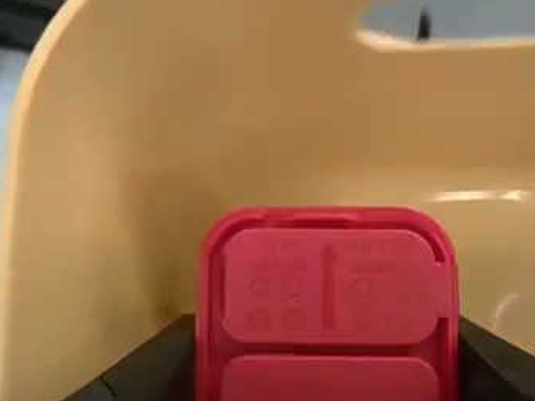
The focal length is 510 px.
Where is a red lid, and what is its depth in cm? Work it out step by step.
Pixel: (326, 329)
Endpoints: (197, 370), (455, 370)
Span in the image = 455 − 197 = 258 px
Actual span ≈ 4.5 cm
Distance = focal length × actual span ÷ span in the image = 510 × 4.5 ÷ 258 = 8.9 cm
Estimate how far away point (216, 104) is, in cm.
12.1
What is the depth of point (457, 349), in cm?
8.9
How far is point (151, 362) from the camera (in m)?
0.080
